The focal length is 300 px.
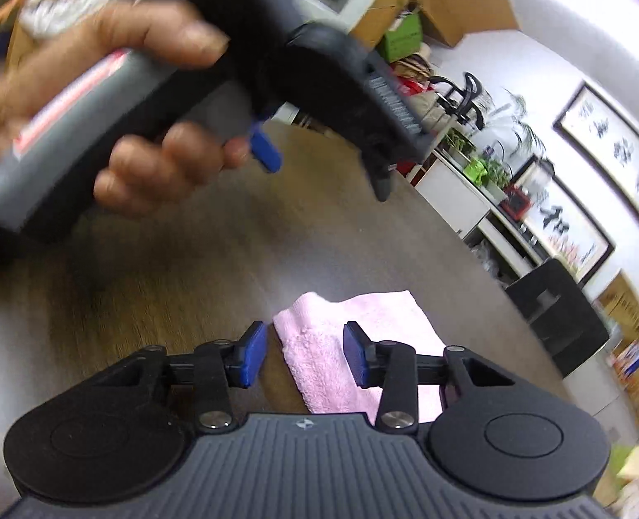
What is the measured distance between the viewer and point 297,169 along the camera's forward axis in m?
0.397

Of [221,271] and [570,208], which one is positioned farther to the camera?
[570,208]

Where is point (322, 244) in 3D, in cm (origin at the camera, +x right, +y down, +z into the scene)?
(0.3, -1.4, 29.7)

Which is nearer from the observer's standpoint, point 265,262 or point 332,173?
point 265,262

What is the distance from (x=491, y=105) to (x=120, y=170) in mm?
2221

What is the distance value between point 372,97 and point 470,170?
1.632 meters

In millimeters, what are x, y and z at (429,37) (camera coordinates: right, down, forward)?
(911, -1797, 1904)

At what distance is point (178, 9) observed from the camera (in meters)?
0.078

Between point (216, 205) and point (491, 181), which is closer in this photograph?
point (216, 205)

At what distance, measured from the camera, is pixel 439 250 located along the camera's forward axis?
1.610ft

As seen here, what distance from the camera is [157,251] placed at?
184 mm

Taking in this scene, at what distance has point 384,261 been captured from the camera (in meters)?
0.346

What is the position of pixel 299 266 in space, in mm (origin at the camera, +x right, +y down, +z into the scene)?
(-17, 6, 254)

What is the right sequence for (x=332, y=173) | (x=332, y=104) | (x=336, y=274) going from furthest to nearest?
(x=332, y=173) > (x=336, y=274) > (x=332, y=104)

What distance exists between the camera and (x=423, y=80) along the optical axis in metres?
1.862

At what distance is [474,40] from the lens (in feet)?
5.676

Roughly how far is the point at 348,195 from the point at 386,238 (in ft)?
0.285

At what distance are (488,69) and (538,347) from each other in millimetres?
2163

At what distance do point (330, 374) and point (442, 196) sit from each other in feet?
5.153

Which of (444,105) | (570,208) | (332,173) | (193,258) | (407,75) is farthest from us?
(407,75)

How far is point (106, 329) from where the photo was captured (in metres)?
0.130

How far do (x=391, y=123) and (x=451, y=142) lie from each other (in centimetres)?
174.7

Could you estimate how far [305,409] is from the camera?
6.44 inches
